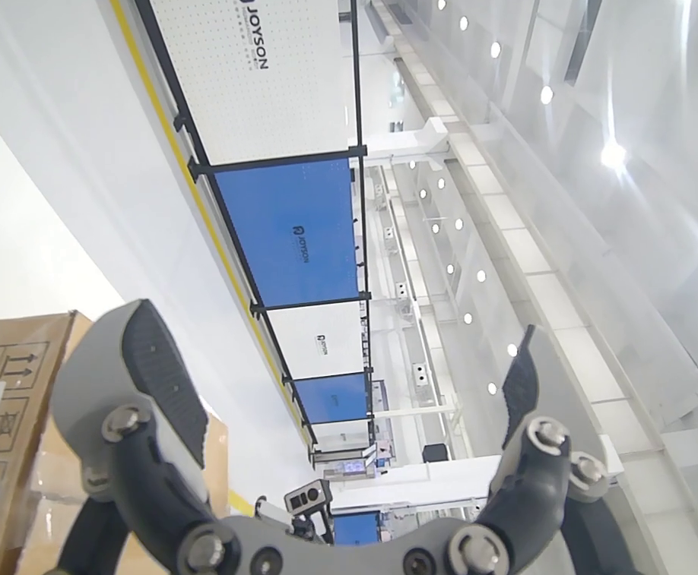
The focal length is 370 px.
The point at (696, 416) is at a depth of 407.4 cm.
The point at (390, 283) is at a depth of 741.6 cm.
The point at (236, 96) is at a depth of 222.0 cm.
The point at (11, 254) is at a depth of 36.6 cm.
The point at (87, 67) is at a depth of 149.6 cm.
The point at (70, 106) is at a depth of 138.5 cm.
